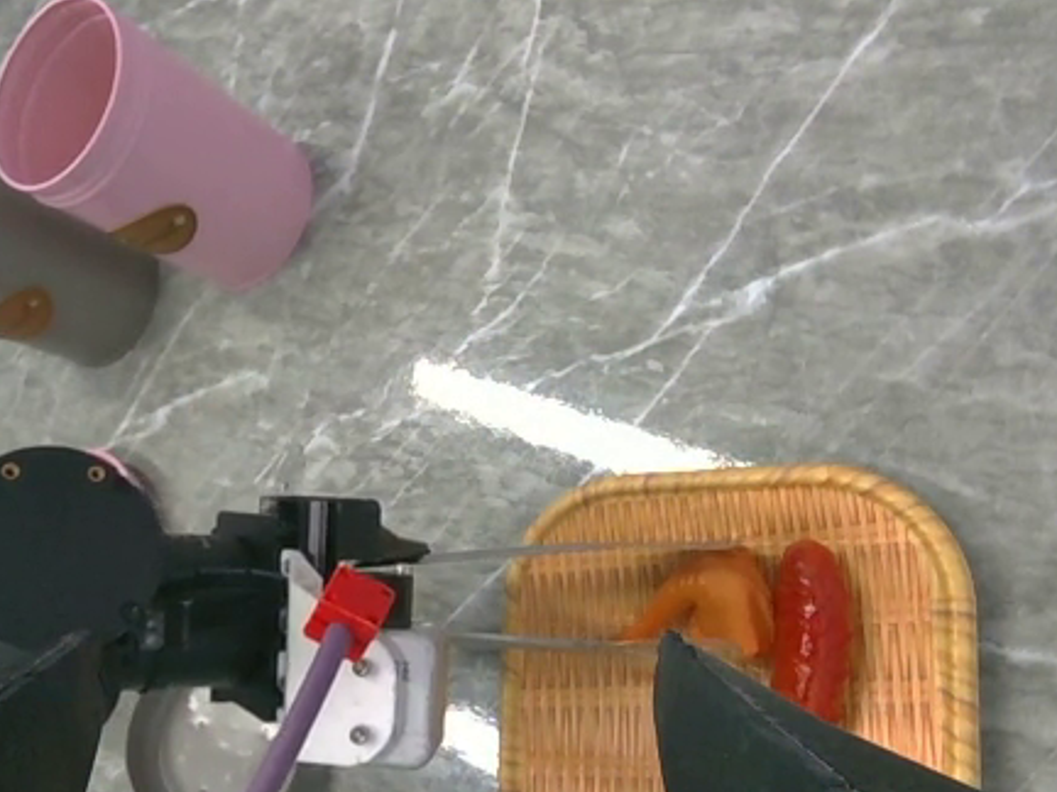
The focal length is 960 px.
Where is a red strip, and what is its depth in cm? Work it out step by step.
Pixel: (808, 622)
Edges: (775, 628), (853, 631)
Size in pixels = sqrt((853 - 775)^2 + (631 - 628)^2) = 78 px
Physical size ≈ 3.0 cm
Depth = focal length * physical size / size in pixels = 960 * 3.0 / 78 = 36.9 cm
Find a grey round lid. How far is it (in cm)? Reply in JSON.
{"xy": [174, 768], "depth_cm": 57.2}
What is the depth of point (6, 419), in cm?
73.6
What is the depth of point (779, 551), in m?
0.413
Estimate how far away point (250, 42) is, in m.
0.646
